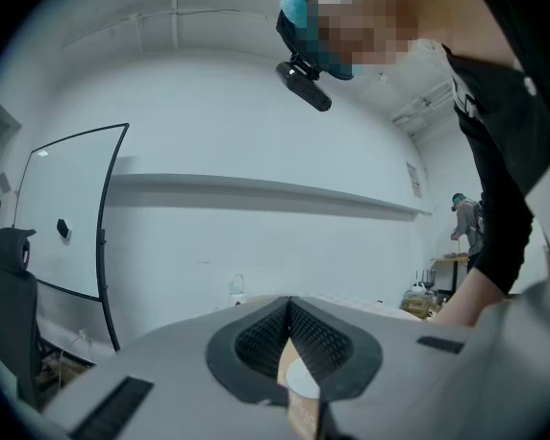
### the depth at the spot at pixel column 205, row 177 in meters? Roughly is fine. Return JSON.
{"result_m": 0.77}

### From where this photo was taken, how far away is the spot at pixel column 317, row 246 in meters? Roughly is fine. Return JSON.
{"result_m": 1.04}

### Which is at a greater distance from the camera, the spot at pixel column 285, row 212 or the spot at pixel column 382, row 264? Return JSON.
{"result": "spot at pixel column 382, row 264"}

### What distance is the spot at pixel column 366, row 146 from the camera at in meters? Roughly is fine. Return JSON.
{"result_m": 1.23}

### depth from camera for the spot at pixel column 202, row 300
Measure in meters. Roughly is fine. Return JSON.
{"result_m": 0.77}

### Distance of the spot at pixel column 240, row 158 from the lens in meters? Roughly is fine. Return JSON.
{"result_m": 0.83}

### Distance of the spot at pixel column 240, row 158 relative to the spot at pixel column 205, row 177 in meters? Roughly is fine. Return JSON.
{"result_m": 0.23}

